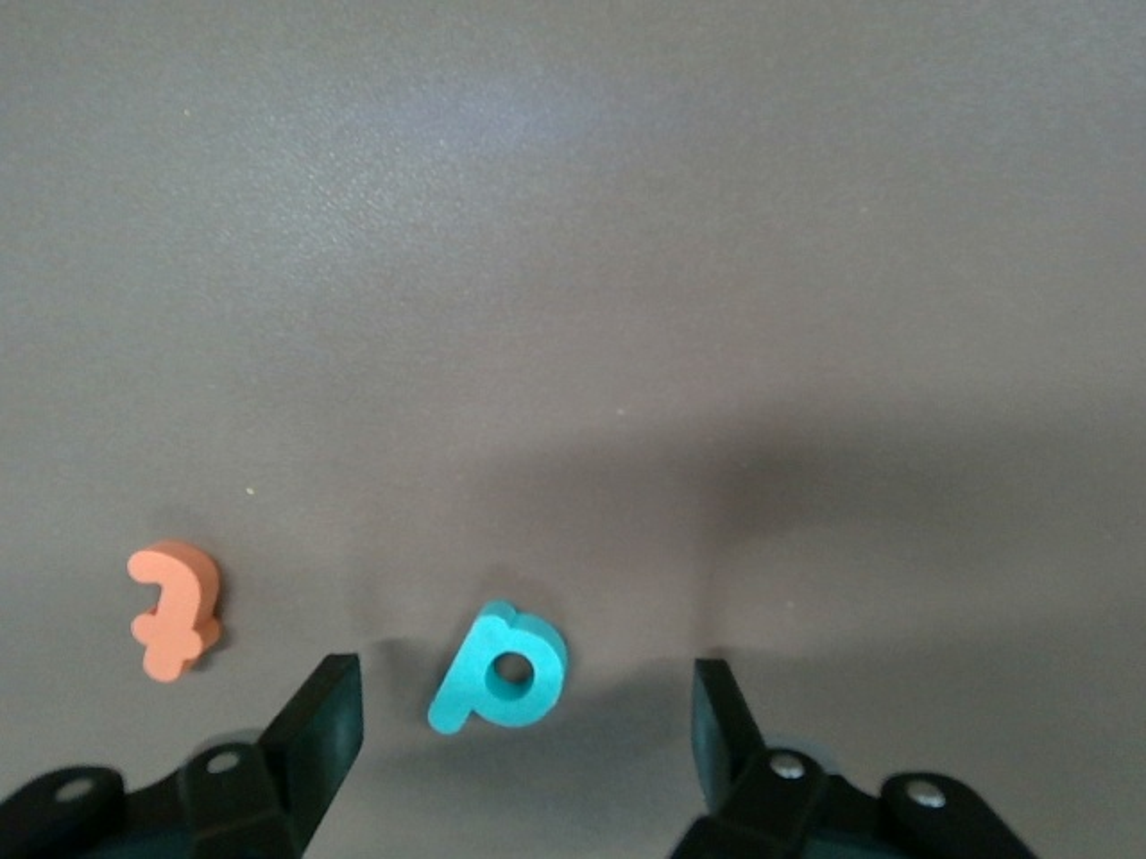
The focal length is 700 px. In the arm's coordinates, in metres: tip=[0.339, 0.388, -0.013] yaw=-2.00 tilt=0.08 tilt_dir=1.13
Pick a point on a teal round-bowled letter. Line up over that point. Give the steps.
Teal round-bowled letter: pixel (502, 670)
Going straight down, the gripper lands at: (532, 684)
Offset right in the picture ≈ -0.007 m
Offset up in the picture ≈ 0.005 m
Picture right, in the arm's axes = (cos(yaw), sin(yaw)) = (cos(-2.00), sin(-2.00)) = (-0.416, -0.909)
Picture up, in the arm's axes = (-sin(yaw), cos(yaw)) = (0.909, -0.416)
Move = offset right × picture right + offset up × picture up = -0.007 × (-0.416, -0.909) + 0.005 × (0.909, -0.416) = (0.007, 0.004) m
New position = tip + move = (0.339, 0.388) + (0.007, 0.004) = (0.346, 0.392) m
Length of the move = √(0.007² + 0.004²) = 0.008 m
Lined up before moving (within 0.02 m)? 0.008 < 0.02, so yes
